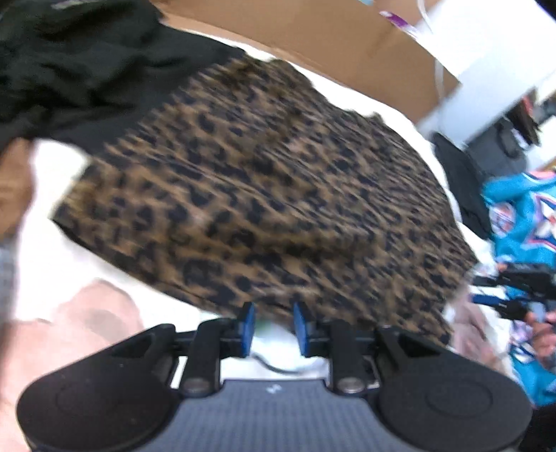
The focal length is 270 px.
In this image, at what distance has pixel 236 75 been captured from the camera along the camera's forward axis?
30.6cm

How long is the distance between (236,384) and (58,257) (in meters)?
0.18

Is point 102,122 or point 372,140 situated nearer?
point 102,122

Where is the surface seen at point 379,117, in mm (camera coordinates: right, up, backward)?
(212, 232, -489)

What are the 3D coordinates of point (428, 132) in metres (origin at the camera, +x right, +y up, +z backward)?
(0.457, 0.294, -0.669)

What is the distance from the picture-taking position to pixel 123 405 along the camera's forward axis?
0.04m

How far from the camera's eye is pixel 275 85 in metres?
0.34

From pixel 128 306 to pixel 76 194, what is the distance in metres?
0.09

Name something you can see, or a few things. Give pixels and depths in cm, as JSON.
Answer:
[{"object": "leopard-print garment", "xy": [262, 208], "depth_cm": 21.7}]

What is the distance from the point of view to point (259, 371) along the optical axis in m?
0.19

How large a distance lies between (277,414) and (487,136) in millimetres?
1202

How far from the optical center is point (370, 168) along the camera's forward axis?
1.231ft

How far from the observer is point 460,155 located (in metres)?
0.66

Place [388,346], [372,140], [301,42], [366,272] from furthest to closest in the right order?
1. [301,42]
2. [372,140]
3. [366,272]
4. [388,346]

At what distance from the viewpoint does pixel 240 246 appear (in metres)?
0.21

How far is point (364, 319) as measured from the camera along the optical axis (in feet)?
0.82

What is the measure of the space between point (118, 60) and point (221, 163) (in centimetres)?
18.4

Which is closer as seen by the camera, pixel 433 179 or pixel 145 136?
pixel 145 136
